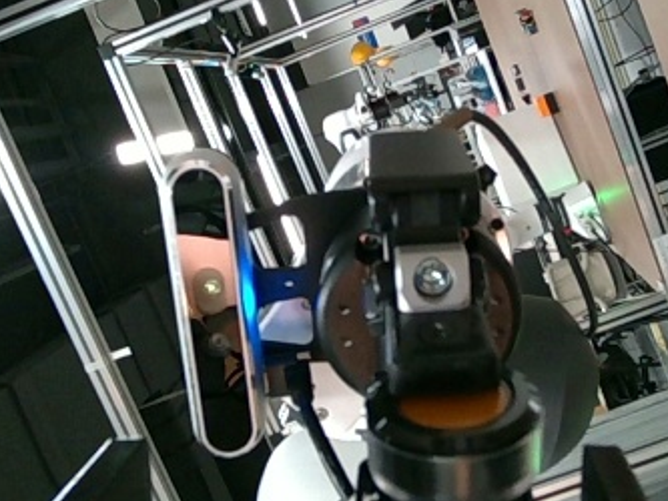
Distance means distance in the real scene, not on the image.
From the spot at pixel (79, 305) to the spot at pixel (368, 365) it is 130.9 centimeters.
Looking through the camera, the spot at pixel (510, 479) is about 25.2 centimeters away.
Of the two, the spot at pixel (370, 415) and the spot at pixel (313, 383), the one nearest the camera is the spot at pixel (370, 415).
From where the picture was taken, the spot at pixel (331, 285) is about 30.3 centimeters away.
Comparing how far the spot at pixel (368, 365) and the spot at pixel (79, 305) are from the camera, the farther is the spot at pixel (79, 305).
